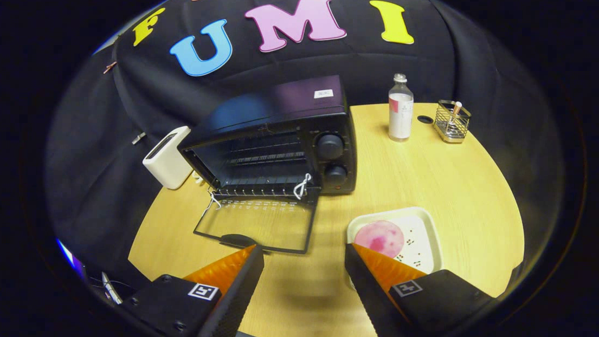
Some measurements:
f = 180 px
What's the as-the-crow-flies distance from point 366,218 to point 407,141? In mm, please.

275 millimeters

Tell me how far into the scene point 200,130 sits, measured from the camera. In mm, please.

301 millimeters

Depth reading at point 220,150? In mm, please.

395 millimeters

